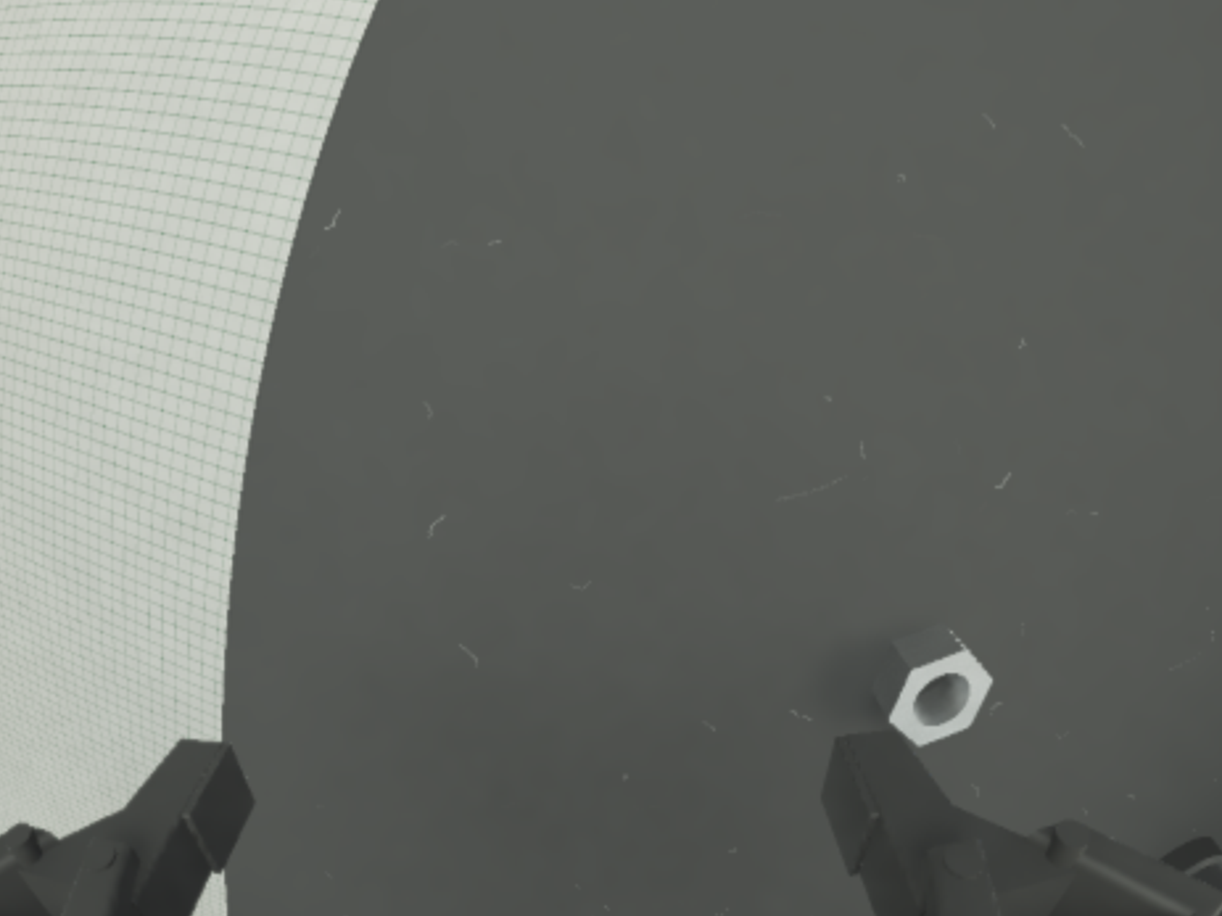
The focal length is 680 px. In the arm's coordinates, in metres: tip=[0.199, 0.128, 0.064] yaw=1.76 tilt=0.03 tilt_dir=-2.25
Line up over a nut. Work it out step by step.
Nut: pixel (938, 703)
Going straight down, the gripper lands at: (561, 504)
Error right in the picture ≈ 0.120 m
Error up in the picture ≈ -0.068 m
Picture right, in the arm's axes = (cos(yaw), sin(yaw)) = (cos(1.76), sin(1.76)) = (-0.188, 0.982)
Picture up, in the arm's axes = (-sin(yaw), cos(yaw)) = (-0.982, -0.188)
Move = error right × picture right + error up × picture up = 0.120 × (-0.188, 0.982) + (-0.068) × (-0.982, -0.188) = (0.044, 0.131) m
Goal = tip + move = (0.199, 0.128) + (0.044, 0.131) = (0.243, 0.259) m
Length of the move = √(0.044² + 0.131²) = 0.138 m
Already lined up (within 0.02 m)? 0.138 ≥ 0.02, so no
